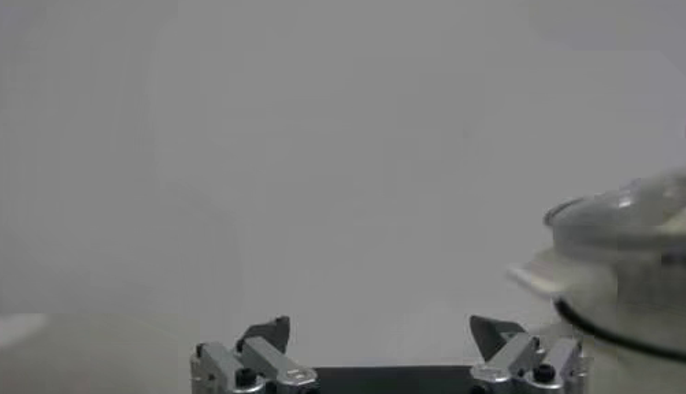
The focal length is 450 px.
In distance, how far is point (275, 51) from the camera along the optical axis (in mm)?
634

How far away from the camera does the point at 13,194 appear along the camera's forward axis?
633 millimetres

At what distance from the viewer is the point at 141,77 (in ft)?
2.079

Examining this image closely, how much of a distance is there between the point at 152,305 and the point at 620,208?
58.9 cm

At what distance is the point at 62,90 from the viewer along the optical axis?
63.3cm

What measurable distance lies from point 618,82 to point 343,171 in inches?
16.38

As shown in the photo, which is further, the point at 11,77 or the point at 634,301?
the point at 11,77

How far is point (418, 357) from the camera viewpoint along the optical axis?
0.640m

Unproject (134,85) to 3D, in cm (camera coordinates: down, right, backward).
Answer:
(-15.3, -28.6, -63.4)

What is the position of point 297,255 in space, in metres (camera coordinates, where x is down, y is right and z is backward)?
(0.083, -0.063, -0.637)

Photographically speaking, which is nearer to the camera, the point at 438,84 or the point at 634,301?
the point at 634,301

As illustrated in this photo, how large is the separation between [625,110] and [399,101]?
0.329 meters

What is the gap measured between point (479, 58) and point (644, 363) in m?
0.479

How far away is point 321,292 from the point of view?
638mm

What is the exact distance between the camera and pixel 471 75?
0.636m

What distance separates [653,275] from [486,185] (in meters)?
0.403

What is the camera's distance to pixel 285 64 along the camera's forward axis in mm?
635

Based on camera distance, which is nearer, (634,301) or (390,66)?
(634,301)

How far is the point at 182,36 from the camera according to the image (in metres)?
0.632

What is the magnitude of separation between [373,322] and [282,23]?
436 millimetres

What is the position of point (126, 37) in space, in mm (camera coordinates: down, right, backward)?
(-217, -295, -632)
